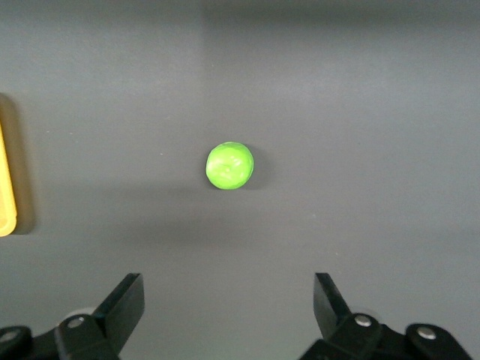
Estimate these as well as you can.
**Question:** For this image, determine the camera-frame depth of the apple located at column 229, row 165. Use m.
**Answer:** 0.438 metres

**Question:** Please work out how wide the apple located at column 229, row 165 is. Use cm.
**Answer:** 7.7 centimetres

